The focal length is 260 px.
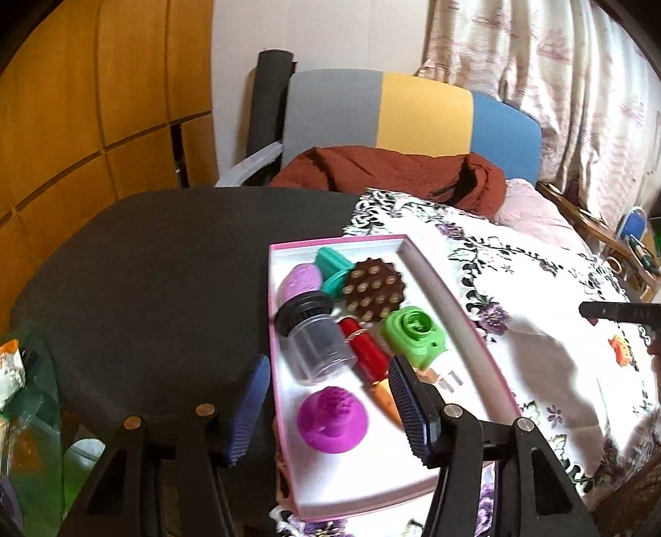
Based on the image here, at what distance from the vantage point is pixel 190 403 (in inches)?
7.33

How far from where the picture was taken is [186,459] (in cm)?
4.7

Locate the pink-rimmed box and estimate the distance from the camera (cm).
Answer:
(435, 282), 29.3 cm

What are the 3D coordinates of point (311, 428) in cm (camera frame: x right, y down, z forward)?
(-1.5, 12.1, 17.1)

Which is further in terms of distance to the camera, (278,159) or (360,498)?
(278,159)

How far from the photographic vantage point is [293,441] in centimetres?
16.7

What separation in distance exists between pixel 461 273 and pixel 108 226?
2.428 ft

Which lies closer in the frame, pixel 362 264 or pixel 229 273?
pixel 362 264

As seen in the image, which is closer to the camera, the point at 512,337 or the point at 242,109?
the point at 512,337

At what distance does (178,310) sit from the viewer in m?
0.27

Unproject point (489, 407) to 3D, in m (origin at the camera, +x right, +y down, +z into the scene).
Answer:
(0.150, 0.125, 0.183)

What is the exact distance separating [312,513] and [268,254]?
31.5cm

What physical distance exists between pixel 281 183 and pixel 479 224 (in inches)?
24.49

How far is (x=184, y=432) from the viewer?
57 millimetres

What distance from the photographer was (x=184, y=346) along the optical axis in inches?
9.18

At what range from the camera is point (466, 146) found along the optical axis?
86.8cm

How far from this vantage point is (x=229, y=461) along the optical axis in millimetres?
56

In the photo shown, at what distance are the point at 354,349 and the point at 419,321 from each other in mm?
67
